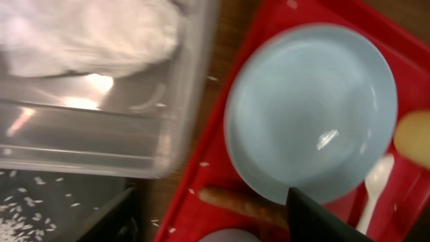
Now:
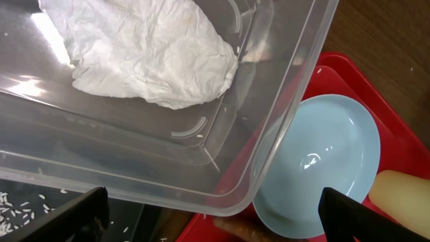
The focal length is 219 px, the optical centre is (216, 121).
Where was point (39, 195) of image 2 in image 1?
[18, 189]
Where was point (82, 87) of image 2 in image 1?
[16, 72]
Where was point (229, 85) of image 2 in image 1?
[175, 41]
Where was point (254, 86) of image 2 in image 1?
[212, 38]
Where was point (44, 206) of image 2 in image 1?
[26, 199]
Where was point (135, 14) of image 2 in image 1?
out of view
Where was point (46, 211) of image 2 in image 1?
[31, 203]
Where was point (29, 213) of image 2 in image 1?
[15, 207]
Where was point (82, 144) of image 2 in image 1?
[43, 132]
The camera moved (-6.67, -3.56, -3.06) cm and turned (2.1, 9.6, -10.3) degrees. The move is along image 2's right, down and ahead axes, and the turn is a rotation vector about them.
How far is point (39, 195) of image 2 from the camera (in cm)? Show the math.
Same point in image 1: (18, 189)
Lens distortion: small
With the camera's turn undone = (18, 189) rotated by (-2.1, -9.6, 10.3) degrees = (-77, 164)
Disparity in x = -77 - 39 = -116 px
Pixels from centre = -77 - 216 = -293 px
Depth = (focal length × move right - pixels from centre × move ahead) / disparity = (219 × (-6.67) - (-293) × (-3.06)) / (-116) = (-1460.73 - 896.58) / (-116) = -2357.31 / (-116) = 20.3 cm
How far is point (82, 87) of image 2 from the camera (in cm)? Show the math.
Same point in image 1: (16, 72)
Lens distortion: small
With the camera's turn undone = (16, 72) rotated by (-2.1, -9.6, 10.3) degrees = (-46, 27)
Disparity in x = -46 - 82 = -128 px
Pixels from centre = -46 - 216 = -262 px
Depth = (focal length × move right - pixels from centre × move ahead) / disparity = (219 × (-6.67) - (-262) × (-3.06)) / (-128) = (-1460.73 - 801.72) / (-128) = -2262.45 / (-128) = 17.7 cm
